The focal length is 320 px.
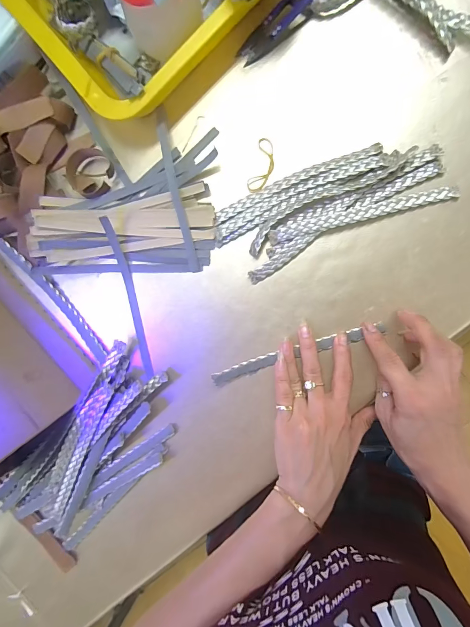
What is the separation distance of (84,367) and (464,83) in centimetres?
45.0

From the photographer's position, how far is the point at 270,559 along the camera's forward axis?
26.6 centimetres

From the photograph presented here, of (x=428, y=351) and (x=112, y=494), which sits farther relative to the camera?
(x=112, y=494)

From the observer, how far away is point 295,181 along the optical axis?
0.998 ft

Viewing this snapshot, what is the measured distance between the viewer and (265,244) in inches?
12.42

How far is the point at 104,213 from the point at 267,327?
200 millimetres

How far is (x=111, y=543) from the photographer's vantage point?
1.210ft

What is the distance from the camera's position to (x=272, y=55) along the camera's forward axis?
0.304 meters

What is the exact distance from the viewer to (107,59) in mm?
294

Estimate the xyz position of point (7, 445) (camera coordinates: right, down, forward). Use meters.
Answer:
(-0.190, 0.110, 0.268)

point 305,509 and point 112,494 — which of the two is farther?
point 112,494

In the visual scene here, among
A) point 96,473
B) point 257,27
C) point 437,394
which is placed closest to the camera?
point 437,394

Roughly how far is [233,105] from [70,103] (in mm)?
165

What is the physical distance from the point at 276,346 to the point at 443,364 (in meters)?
0.143

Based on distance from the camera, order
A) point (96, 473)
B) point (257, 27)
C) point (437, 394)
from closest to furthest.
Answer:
point (437, 394)
point (257, 27)
point (96, 473)

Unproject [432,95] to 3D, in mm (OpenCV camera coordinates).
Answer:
(180, -198, 292)

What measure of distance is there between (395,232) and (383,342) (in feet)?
0.345

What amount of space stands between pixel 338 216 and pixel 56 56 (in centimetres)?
28.8

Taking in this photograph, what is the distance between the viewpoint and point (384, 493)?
0.351 meters

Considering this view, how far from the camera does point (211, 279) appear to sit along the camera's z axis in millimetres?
328

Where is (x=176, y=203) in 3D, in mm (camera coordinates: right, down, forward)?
(-57, -107, 312)

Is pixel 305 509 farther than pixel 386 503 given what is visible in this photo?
No

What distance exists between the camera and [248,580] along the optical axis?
0.264 meters
